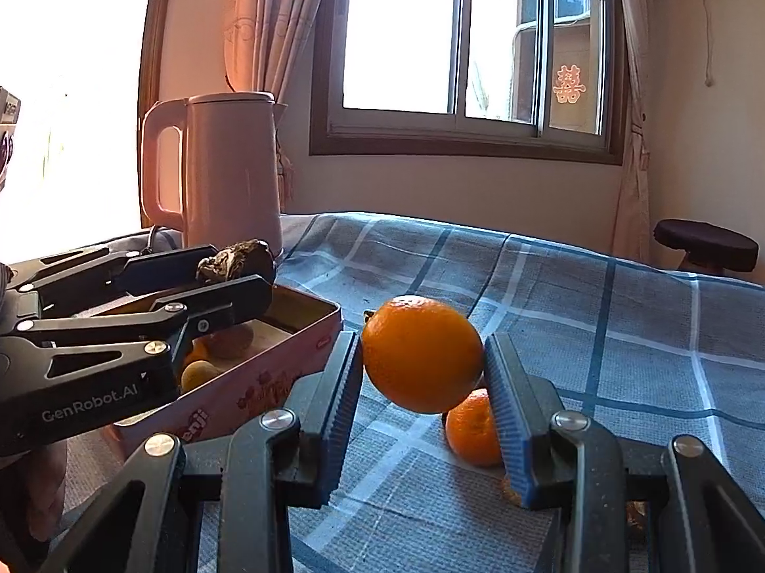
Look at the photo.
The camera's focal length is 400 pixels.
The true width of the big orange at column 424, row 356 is 1.5 inches.
